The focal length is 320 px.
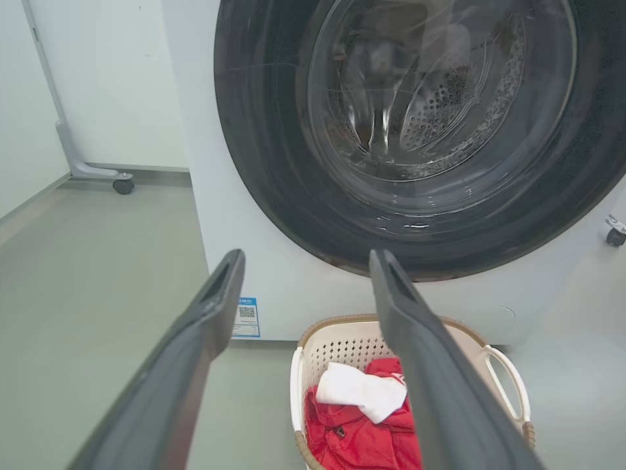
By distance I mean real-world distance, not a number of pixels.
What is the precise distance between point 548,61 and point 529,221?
0.628 ft

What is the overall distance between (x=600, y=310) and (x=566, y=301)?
82 millimetres

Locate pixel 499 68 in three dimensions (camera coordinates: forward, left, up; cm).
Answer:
(37.0, -21.4, 19.2)

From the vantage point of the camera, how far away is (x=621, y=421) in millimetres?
537

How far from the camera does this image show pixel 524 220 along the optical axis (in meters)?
0.428

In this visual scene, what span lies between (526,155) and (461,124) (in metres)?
0.090

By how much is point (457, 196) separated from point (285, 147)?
0.241m

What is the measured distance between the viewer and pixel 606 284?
852mm

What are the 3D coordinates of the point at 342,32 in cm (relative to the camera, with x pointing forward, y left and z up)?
(33.8, -3.1, 21.2)

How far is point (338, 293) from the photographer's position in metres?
0.530

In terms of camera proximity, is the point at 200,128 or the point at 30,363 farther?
the point at 30,363

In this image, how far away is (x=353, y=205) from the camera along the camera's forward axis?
42.6 cm

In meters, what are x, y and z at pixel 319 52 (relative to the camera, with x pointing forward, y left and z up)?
(0.342, -0.007, 0.193)

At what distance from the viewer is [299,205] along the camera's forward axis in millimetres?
412

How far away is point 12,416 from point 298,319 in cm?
50.4

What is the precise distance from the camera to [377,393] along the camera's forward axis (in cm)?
44.6

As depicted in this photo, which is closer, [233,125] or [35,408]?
[233,125]

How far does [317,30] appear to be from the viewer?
1.066 ft

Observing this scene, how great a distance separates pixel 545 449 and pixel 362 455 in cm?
32.9

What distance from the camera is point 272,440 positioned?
0.492m

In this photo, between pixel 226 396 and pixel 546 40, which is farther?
pixel 226 396
